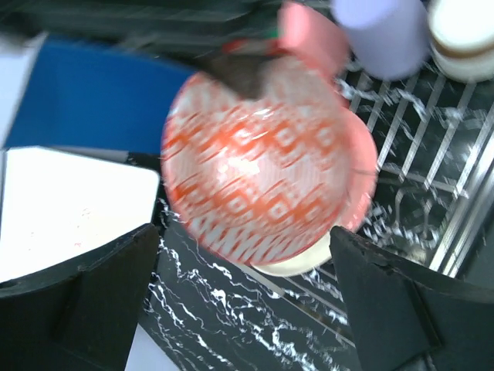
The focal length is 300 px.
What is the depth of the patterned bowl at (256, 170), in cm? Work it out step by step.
Physical span ≈ 11.8 cm
Edge pixels: (165, 181), (349, 146)
Apparent span = √((349 - 165)² + (181 - 146)²) = 187 px
Distance from the camera = focal length × physical span / apparent span = 300 × 11.8 / 187 = 18.9 cm
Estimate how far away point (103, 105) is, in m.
0.44
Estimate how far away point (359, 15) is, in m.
0.27
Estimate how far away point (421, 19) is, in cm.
29.7
